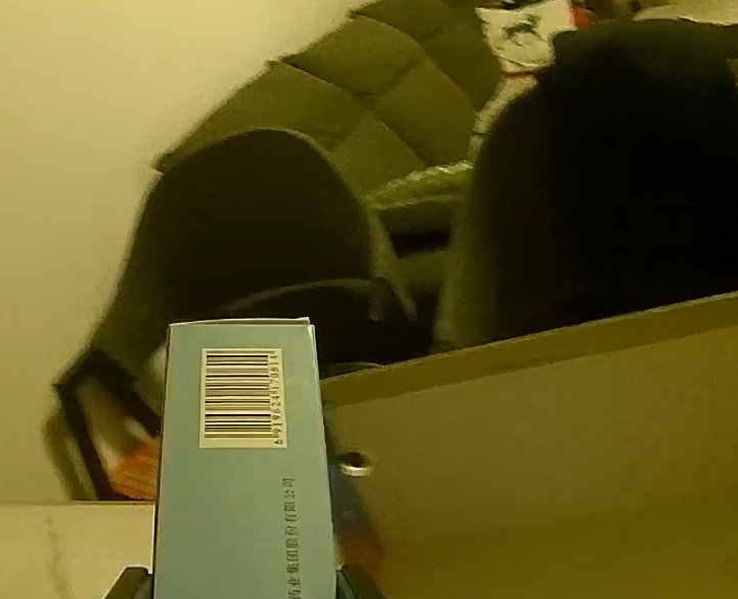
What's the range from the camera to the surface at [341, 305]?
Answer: about 1.170 m
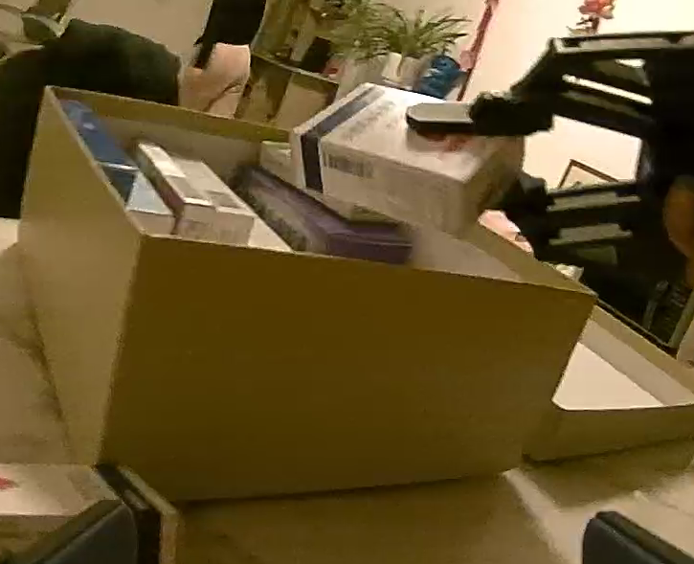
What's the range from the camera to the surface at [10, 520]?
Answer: about 0.170 m
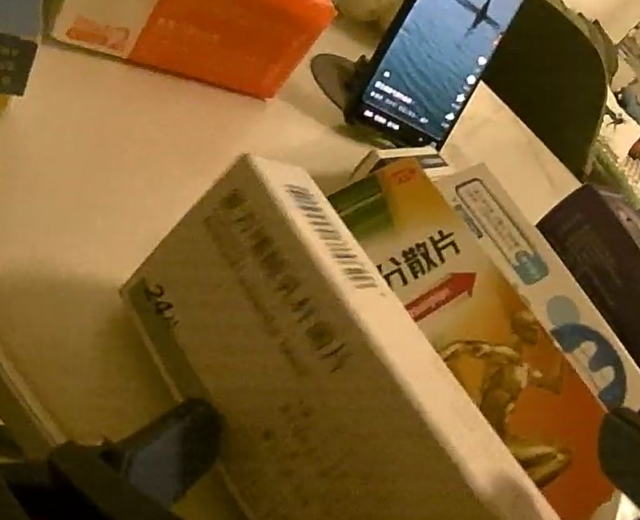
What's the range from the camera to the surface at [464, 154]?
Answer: about 0.428 m
